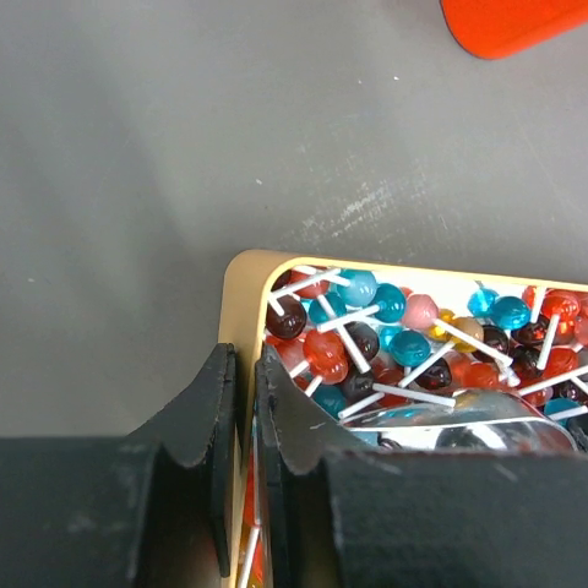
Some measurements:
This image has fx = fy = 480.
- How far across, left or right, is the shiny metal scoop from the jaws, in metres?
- 0.076m to the right
